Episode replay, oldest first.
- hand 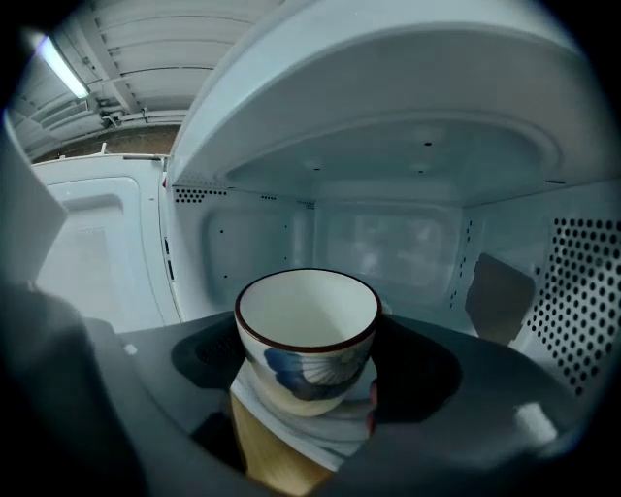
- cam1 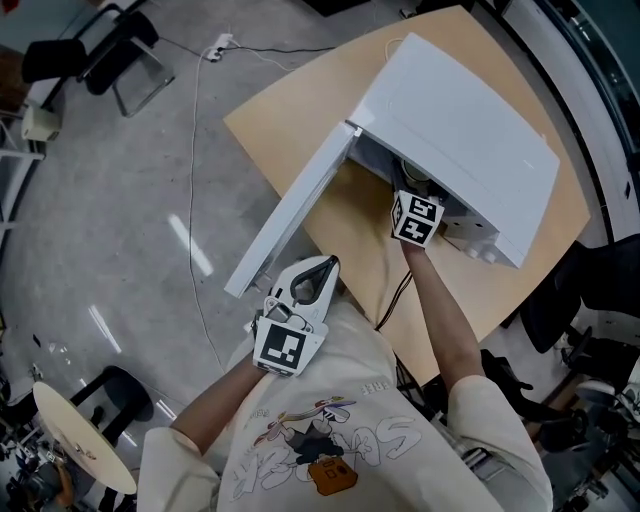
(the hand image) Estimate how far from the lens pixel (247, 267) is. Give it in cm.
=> The depth of pixel (247, 267) is 20.0 cm.
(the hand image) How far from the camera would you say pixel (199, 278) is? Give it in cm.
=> From the look of it, pixel (199, 278) is 13.9 cm from the camera.
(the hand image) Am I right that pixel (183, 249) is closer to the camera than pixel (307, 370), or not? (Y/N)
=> N
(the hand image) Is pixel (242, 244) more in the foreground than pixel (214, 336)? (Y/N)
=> N
